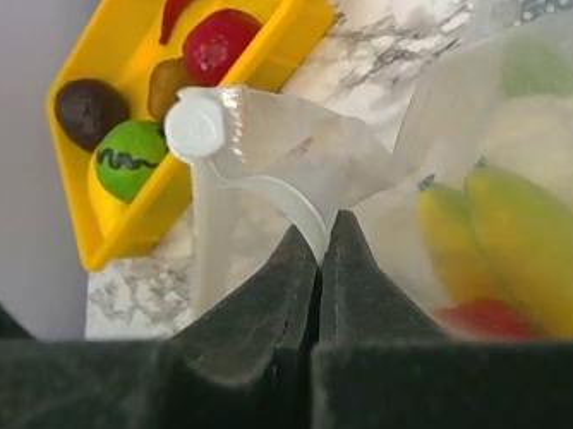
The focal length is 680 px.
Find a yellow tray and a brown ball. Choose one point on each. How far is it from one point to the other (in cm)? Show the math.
Yellow tray: pixel (117, 50), depth ≈ 76.4 cm
Brown ball: pixel (90, 105), depth ≈ 72.1 cm
Gap across the image ≈ 6.6 cm
Depth gap = 76.4 - 72.1 = 4.3 cm
Straight-line distance = sqrt(gap across the image^2 + depth gap^2) = sqrt(6.6^2 + 4.3^2) = 7.9 cm
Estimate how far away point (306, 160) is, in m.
0.17
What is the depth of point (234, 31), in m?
0.56
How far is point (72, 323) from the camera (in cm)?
82.1
